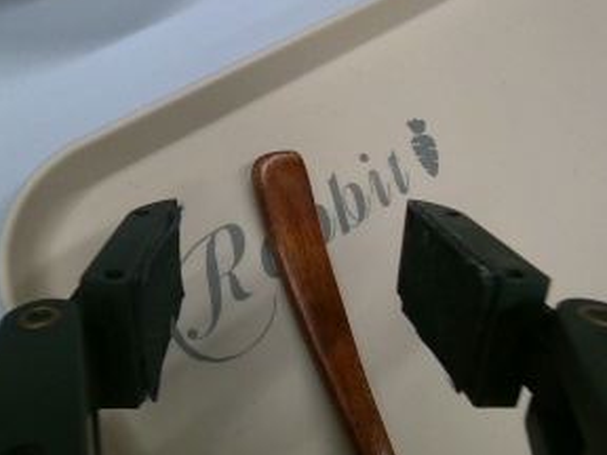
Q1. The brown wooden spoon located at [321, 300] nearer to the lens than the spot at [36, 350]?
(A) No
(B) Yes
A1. (A) No

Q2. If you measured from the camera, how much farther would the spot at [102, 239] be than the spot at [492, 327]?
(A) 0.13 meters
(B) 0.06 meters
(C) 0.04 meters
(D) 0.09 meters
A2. (C) 0.04 meters

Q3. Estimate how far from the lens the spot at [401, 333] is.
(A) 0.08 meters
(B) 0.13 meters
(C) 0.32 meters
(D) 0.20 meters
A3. (B) 0.13 meters

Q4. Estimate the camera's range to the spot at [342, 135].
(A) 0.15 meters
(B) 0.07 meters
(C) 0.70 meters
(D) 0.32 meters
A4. (A) 0.15 meters

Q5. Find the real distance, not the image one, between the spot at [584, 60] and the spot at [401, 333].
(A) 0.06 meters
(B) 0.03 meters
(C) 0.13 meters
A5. (C) 0.13 meters

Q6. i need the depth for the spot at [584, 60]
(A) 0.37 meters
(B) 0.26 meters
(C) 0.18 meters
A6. (C) 0.18 meters

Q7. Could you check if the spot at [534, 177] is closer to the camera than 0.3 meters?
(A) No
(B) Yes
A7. (B) Yes

